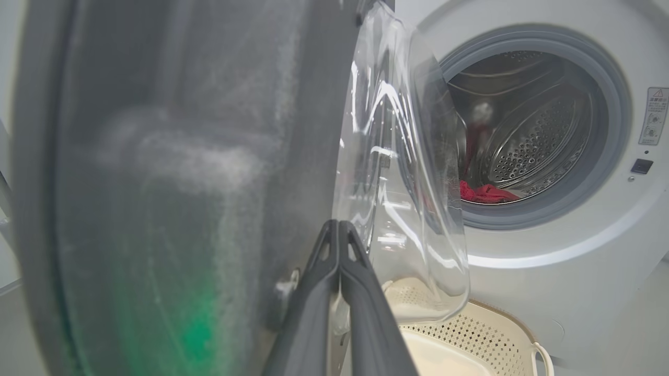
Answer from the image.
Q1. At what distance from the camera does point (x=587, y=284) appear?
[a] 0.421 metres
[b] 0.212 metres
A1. [a]

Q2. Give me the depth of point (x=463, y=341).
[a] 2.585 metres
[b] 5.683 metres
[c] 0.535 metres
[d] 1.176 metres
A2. [c]

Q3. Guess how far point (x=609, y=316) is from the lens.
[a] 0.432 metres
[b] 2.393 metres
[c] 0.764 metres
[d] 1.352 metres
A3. [a]

